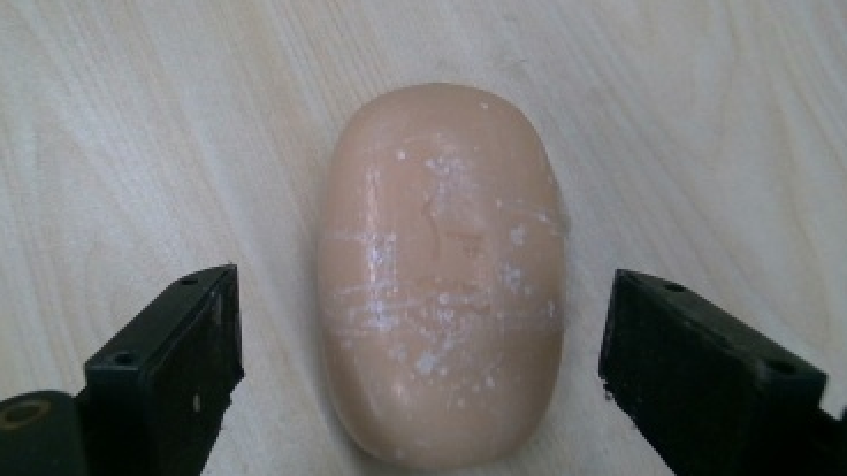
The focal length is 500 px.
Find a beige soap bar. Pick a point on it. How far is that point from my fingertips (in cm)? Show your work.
Where the fingertips would meet: pixel (411, 286), depth ≈ 11.2 cm
Beige soap bar: pixel (443, 240), depth ≈ 11.4 cm
Ahead = object depth - fingertip depth = 11.4 - 11.2 = 0.2 cm
Right of the fingertips ≈ 0.7 cm
Down from the fingertips ≈ -1.0 cm
Total distance = sqrt(ahead^2 + right^2 + down^2) = sqrt(0.2^2 + 0.7^2 + (-1.0)^2) = 1.2 cm
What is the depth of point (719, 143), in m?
0.139
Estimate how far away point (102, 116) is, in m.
0.141
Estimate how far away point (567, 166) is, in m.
0.139
